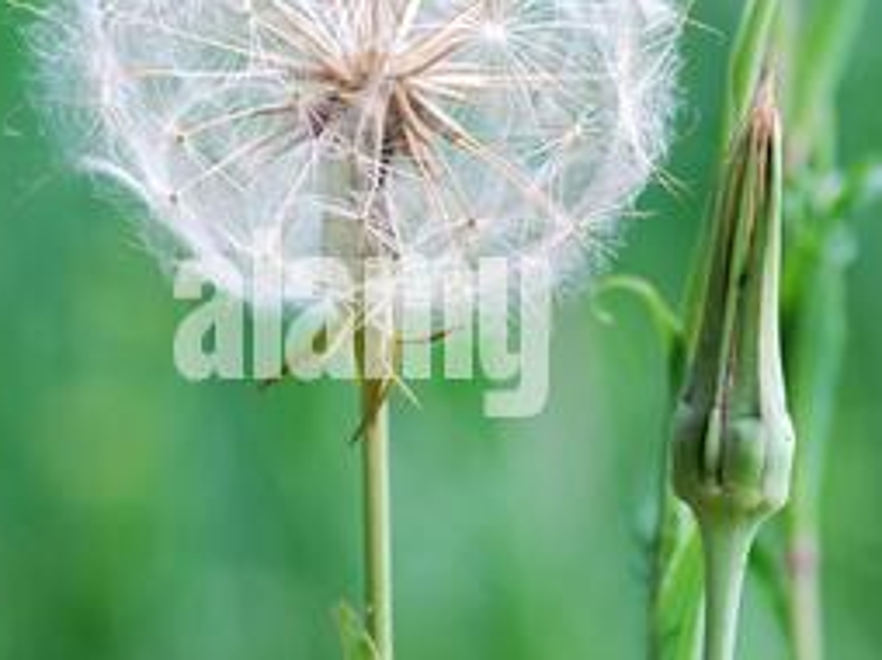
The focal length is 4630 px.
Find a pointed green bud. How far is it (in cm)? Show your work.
Pixel: (741, 349)
Edges: (730, 522), (762, 95)
Size in the image = sqrt((762 - 730)^2 + (522 - 95)^2) = 428 px
Actual size: about 5.0 cm
Depth = focal length * actual size / size in the image = 4630 * 5.0 / 428 = 54.1 cm
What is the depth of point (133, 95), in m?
0.60
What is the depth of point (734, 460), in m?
0.54
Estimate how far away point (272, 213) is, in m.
0.59
